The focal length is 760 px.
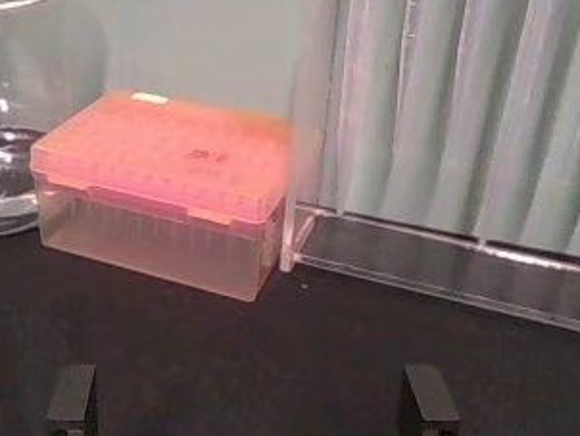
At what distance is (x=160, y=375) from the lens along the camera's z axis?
29.5cm

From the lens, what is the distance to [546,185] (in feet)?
1.247

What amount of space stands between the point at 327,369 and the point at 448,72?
15.3 cm

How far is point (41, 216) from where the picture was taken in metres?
0.355

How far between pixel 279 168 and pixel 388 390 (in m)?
0.108

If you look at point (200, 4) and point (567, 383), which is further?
point (200, 4)

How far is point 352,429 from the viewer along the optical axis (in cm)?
28.1

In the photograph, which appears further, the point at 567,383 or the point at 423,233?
the point at 423,233

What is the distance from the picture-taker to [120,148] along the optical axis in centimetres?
34.6

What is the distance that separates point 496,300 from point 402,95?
0.105 metres

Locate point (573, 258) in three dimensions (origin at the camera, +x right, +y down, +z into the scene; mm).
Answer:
(139, 19, 392)

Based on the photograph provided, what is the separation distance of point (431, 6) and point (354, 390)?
0.578 feet

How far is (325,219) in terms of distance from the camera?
401 mm

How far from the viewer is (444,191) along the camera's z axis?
39.5cm

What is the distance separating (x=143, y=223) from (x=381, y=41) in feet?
0.470

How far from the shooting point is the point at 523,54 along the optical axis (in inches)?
13.68

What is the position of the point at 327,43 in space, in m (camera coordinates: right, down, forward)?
(0.018, -0.085, 0.362)

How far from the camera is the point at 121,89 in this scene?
0.419 metres

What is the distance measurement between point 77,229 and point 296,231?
0.343 feet

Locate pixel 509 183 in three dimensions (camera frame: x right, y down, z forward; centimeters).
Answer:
(10.7, -1.8, 38.5)
